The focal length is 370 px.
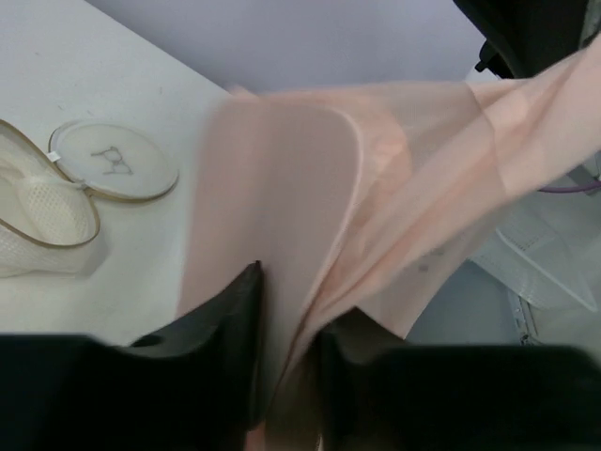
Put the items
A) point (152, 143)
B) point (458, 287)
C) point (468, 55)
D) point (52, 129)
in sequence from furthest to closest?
point (458, 287)
point (468, 55)
point (152, 143)
point (52, 129)

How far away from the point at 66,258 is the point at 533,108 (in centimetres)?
37.8

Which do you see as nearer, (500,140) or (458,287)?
(500,140)

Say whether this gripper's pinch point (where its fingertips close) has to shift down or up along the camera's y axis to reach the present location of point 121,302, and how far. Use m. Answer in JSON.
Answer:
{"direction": "down", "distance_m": 0.064}

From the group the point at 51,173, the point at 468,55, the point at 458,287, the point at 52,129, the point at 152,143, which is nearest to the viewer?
the point at 51,173

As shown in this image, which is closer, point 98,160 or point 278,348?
point 278,348

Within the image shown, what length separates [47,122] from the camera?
49.4 cm

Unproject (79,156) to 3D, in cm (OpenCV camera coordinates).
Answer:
(-29.2, -9.5, 48.4)

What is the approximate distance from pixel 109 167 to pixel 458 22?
623mm

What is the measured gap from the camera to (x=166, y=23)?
0.74 meters

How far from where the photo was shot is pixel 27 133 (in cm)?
46.8

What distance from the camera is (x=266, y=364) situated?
115mm

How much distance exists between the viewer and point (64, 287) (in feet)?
1.25

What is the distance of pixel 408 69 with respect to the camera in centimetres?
70.9

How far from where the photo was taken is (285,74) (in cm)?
76.3

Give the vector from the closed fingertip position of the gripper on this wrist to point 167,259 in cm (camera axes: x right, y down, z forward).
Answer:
(-16.0, 2.2, 31.3)

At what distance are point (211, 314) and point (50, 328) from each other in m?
0.35

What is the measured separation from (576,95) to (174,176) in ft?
1.71

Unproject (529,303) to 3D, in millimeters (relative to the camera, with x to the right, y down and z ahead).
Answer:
(545, 180, 863)

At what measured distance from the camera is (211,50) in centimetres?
76.1

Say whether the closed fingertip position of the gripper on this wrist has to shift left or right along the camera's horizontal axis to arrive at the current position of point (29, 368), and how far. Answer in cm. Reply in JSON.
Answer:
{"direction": "left", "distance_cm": 1.8}

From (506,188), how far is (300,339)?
0.07 m

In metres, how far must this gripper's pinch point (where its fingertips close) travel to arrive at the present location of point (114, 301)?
0.32

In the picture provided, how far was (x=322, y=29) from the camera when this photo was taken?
2.272 ft

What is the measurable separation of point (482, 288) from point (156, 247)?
68.0 centimetres

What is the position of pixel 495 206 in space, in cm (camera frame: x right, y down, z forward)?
(5.7, -0.6, 10.7)

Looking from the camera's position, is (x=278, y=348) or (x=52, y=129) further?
(x=52, y=129)
